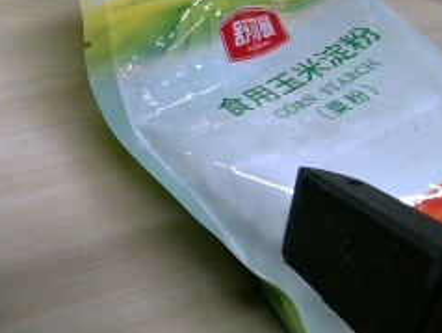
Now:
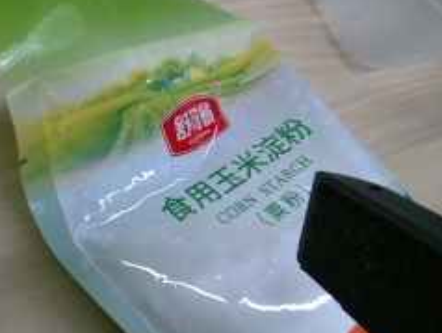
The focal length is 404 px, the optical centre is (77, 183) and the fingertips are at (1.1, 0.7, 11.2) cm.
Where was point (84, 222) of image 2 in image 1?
[142, 112]
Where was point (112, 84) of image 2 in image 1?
out of view
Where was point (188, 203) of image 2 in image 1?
[245, 102]
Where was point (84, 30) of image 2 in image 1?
out of view
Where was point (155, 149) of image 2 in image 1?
[212, 52]
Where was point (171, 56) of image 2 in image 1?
out of view
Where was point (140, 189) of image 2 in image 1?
[198, 87]
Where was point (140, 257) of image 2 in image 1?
[197, 143]
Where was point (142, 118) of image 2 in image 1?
[200, 19]
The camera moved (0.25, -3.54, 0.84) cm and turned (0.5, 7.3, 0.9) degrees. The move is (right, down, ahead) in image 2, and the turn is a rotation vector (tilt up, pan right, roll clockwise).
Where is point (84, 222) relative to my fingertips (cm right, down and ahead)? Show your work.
Same point in image 1: (142, 112)
Lens distortion: small
With the camera's turn undone = (142, 112) rotated by (-0.5, -7.3, -0.9) degrees = (89, 116)
Shift in y = 116 - 222 = -106 px
Pixels from centre = 116 - 183 = -67 px
Depth = (focal length · move down - pixels from centre · move ahead) / shift = (404 · (-3.54) - (-67) · 0.84) / (-106) = (-1430.16 - (-56.28)) / (-106) = -1373.88 / (-106) = 13.0 cm
Right of the camera = (x - centre x) · depth / focal length = (84 - 77) · 13.0 / 404 = 0.2 cm
Down from the camera = (y - centre y) · depth / focal length = (222 - 183) · 13.0 / 404 = 1.3 cm
Offset = (right, down, depth) - fingertips = (0.2, 1.3, 13.0) - (1.1, 0.7, 11.2) = (-0.9, 0.6, 1.8) cm
Between the fingers? maybe
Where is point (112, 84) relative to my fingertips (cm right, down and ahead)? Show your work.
Same point in image 1: out of view, so can't triangulate
Depth ≈ 13.8 cm
Right of the camera = (x - centre x) · depth / focal length = (112 - 77) · 13.8 / 404 = 1.2 cm
Down from the camera = (y - centre y) · depth / focal length = (84 - 183) · 13.8 / 404 = -3.4 cm
Offset = (right, down, depth) - fingertips = (1.2, -3.4, 13.8) - (1.1, 0.7, 11.2) = (0.1, -4.1, 2.6) cm
Between the fingers? no
